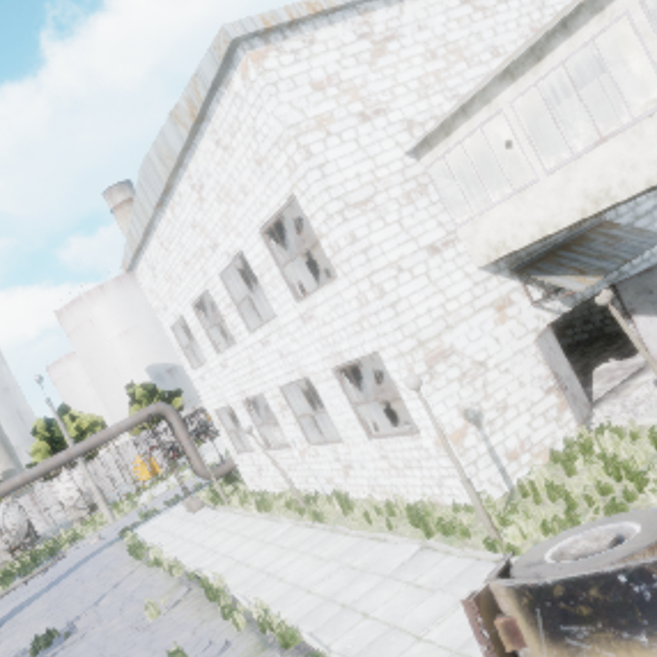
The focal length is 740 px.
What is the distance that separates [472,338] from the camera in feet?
52.7

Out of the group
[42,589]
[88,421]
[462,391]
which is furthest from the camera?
[88,421]

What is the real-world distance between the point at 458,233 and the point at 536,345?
3.02 metres

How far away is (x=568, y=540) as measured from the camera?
5.61m

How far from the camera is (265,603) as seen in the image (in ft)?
52.6

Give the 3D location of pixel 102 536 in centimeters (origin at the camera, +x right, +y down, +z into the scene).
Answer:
(-1325, 1220, 4333)

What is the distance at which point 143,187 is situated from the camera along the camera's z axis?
24.5m

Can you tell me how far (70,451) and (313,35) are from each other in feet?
76.5

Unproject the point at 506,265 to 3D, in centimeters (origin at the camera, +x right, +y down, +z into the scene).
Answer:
(409, -145, 1677)

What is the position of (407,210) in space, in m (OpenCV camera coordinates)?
(1.75, -2.59, 16.07)

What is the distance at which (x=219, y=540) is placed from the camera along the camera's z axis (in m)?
25.7

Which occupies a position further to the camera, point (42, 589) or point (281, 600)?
point (42, 589)

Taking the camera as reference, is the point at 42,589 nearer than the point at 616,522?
No

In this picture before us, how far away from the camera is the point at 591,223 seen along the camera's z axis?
17.9 m

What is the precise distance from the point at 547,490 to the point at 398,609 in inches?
144

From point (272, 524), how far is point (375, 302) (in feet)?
37.1

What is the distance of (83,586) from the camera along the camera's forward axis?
100 ft

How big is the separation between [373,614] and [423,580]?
1121 millimetres

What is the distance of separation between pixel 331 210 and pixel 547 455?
719cm

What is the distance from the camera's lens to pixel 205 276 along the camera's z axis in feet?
79.5

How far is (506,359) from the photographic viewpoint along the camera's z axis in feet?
53.5

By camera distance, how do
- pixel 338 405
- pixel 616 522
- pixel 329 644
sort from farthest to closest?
1. pixel 338 405
2. pixel 329 644
3. pixel 616 522

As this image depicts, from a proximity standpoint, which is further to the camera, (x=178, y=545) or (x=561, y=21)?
(x=178, y=545)
